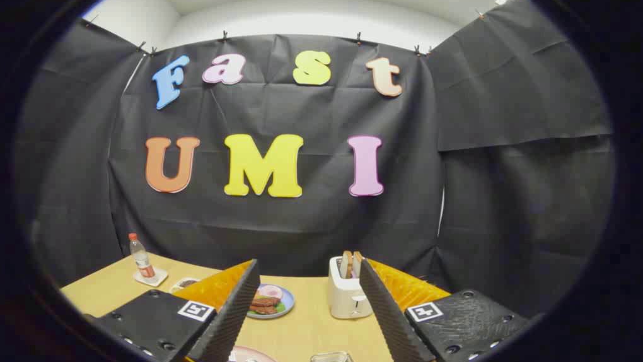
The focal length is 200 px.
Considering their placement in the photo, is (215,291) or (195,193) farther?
(195,193)

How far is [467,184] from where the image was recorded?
697mm

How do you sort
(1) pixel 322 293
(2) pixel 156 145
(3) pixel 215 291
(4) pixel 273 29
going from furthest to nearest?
(4) pixel 273 29, (2) pixel 156 145, (1) pixel 322 293, (3) pixel 215 291

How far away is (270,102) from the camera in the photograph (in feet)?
2.765

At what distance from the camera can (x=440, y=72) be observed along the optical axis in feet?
2.584

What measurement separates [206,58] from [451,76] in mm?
1317

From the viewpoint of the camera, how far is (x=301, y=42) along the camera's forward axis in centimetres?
85.7

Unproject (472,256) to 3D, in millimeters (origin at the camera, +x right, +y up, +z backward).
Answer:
(620, -362, -595)

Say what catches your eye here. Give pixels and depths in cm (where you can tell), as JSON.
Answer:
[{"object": "white toaster", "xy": [348, 296], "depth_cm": 42.1}, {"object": "bottle", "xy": [140, 258]}]

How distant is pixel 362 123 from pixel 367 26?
840 mm

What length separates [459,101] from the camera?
0.708 m

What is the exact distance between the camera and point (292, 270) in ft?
2.721

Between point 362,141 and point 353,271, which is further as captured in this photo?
point 362,141

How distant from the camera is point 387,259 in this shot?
866 mm

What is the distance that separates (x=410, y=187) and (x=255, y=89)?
88.5cm

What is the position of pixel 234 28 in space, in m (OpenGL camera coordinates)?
(-0.536, 1.098, -0.815)

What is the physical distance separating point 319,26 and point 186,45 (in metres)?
0.866

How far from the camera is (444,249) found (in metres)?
0.766
